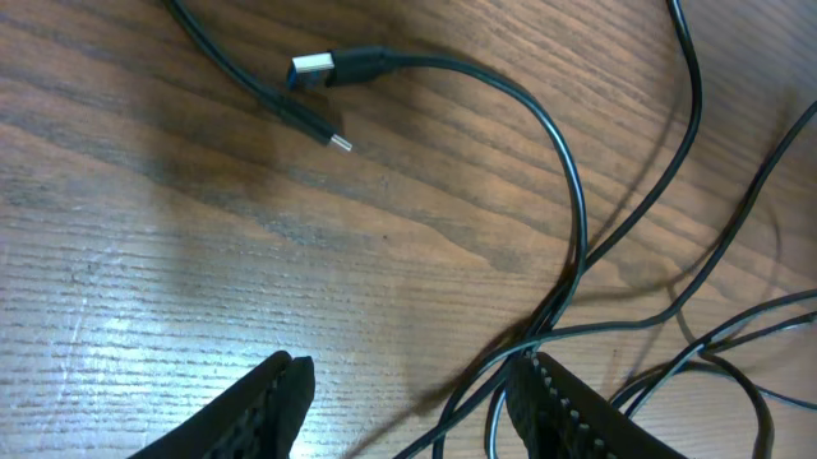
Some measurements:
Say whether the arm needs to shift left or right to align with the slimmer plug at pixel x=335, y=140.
Left, judging by the image.
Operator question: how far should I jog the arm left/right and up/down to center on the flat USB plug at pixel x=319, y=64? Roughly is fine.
Move 0.03 metres left and 0.06 metres up to align with the flat USB plug at pixel x=319, y=64.
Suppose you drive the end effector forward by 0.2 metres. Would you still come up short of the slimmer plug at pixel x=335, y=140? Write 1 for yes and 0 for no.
0
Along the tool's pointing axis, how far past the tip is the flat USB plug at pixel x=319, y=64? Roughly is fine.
Approximately 0.06 metres.
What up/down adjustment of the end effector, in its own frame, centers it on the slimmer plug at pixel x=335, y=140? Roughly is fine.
For the arm to point straight at the slimmer plug at pixel x=335, y=140, its up/down shift in the tool frame is 0.04 metres up.
